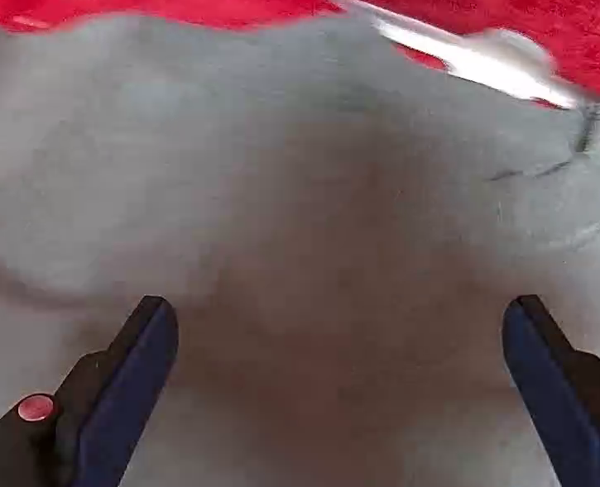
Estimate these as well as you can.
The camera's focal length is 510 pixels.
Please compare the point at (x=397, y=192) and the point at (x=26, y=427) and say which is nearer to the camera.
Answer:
the point at (x=26, y=427)
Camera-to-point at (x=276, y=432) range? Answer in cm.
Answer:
13.7 cm
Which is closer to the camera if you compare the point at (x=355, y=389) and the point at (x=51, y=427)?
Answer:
the point at (x=51, y=427)
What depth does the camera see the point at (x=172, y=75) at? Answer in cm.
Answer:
18.4 cm
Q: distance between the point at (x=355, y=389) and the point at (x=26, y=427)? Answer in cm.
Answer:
9.2 cm
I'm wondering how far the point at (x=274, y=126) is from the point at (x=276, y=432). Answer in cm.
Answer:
10.2 cm
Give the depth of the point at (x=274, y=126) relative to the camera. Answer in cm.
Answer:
17.6 cm
